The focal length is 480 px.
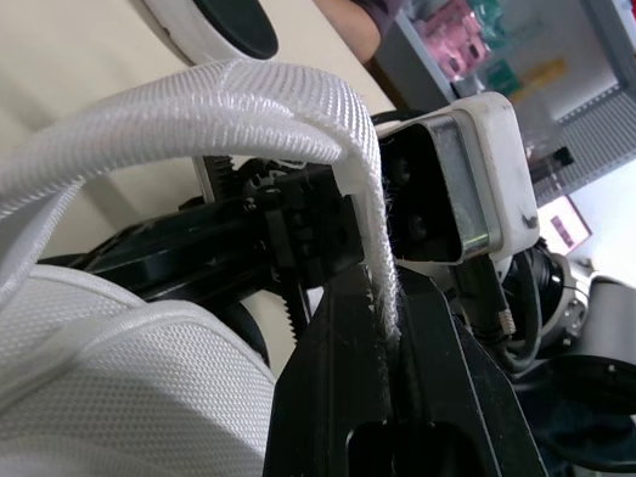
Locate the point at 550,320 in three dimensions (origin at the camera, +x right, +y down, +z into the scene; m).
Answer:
(0.129, 0.046, 0.260)

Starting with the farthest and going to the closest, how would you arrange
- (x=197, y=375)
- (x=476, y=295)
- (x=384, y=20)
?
(x=384, y=20), (x=476, y=295), (x=197, y=375)

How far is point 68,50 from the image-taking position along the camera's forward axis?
8.15 inches

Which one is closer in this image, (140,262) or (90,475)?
(90,475)

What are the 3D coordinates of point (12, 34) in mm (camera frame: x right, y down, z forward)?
(-118, -79, 186)

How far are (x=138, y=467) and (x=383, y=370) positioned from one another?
0.168 ft

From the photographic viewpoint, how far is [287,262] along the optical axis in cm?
15.3

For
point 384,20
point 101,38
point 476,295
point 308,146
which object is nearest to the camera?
point 308,146

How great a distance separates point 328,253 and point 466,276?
0.044 meters

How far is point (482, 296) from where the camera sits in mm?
147

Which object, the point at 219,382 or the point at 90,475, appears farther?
the point at 219,382

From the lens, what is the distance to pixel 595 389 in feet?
0.903

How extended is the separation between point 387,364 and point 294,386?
13 mm

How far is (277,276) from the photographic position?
0.513ft

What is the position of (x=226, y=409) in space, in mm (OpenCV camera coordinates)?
(-20, 38, 105)

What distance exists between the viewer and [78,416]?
0.083 meters

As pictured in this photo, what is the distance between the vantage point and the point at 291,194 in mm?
150

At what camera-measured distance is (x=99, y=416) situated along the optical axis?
0.085m

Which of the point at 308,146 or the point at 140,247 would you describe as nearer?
the point at 308,146

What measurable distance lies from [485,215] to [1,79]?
0.173m

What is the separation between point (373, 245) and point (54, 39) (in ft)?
0.638

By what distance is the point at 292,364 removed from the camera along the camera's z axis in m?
0.066
